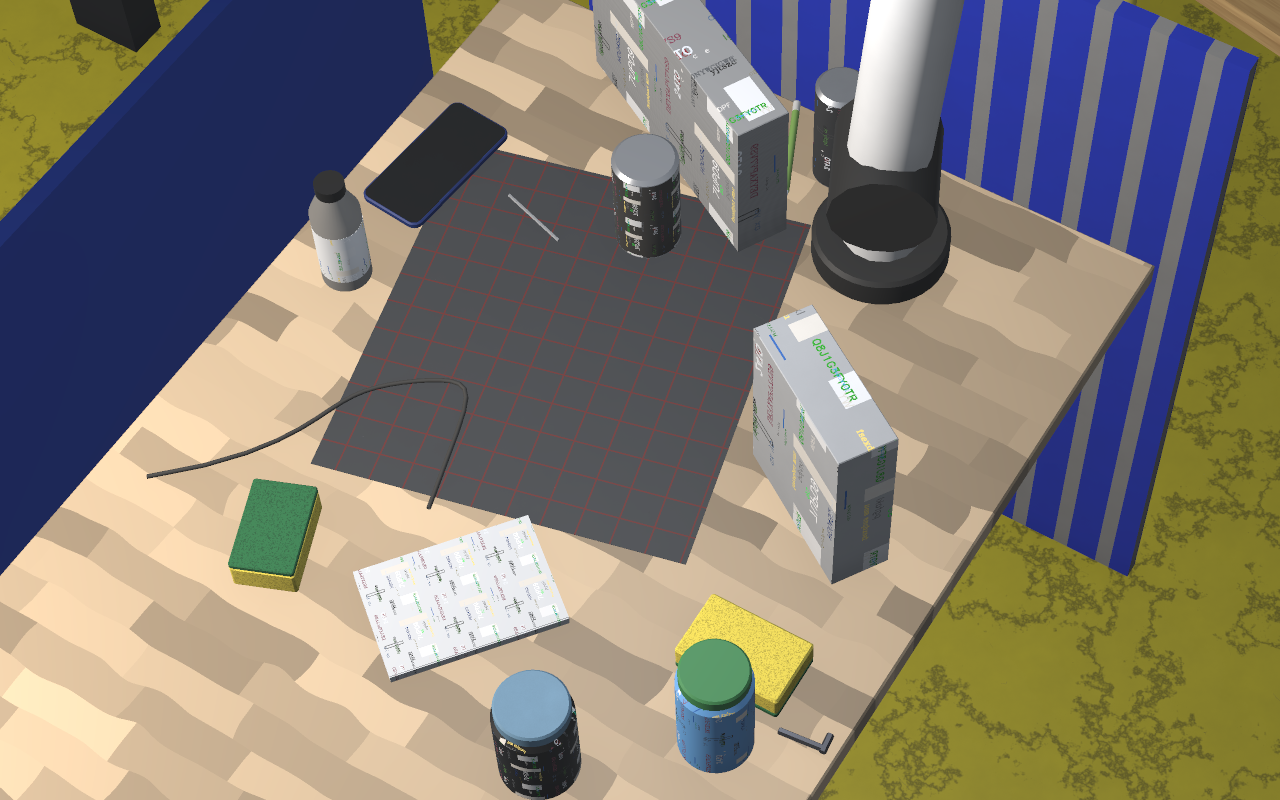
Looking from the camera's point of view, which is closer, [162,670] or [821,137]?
[162,670]

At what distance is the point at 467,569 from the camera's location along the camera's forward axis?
7.939ft

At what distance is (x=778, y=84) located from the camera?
2.968m

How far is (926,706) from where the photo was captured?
10.629 ft

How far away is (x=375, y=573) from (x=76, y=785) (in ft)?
1.072

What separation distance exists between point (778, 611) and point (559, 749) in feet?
0.908

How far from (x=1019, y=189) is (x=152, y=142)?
3.051 feet

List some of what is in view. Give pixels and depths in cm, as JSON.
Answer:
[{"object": "book", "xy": [460, 598], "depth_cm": 240.3}, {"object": "jar", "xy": [535, 735], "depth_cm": 220.5}]

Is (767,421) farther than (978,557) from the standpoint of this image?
No

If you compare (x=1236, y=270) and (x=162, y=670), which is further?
(x=1236, y=270)

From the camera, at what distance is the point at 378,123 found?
9.986 feet

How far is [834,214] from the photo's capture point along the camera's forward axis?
2.489 meters

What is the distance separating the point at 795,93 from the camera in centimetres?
296.2

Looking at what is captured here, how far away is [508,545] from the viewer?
2.433 meters

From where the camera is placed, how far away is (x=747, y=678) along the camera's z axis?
7.253 ft

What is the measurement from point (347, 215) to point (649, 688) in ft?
1.805

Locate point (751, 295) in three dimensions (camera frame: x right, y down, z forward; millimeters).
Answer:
(110, -103, 2595)

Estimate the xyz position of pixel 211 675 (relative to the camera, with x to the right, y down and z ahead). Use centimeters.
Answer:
(-38.7, 24.9, 237.9)
